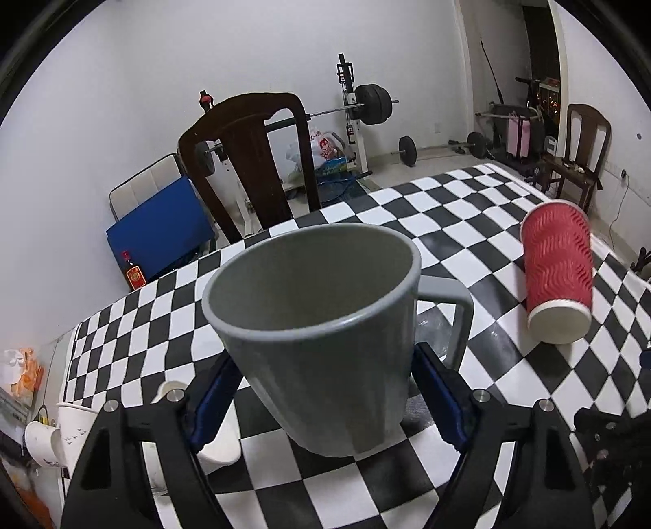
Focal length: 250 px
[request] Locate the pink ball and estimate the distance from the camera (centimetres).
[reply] I can't tell, because I don't see any pink ball.
